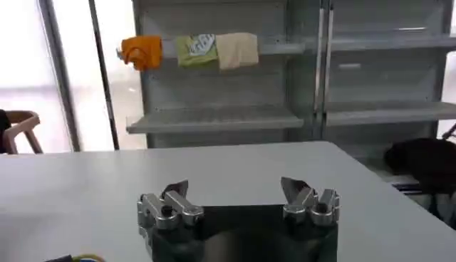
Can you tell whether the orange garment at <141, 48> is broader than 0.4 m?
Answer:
no
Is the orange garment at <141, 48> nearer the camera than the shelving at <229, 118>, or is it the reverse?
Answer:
orange garment
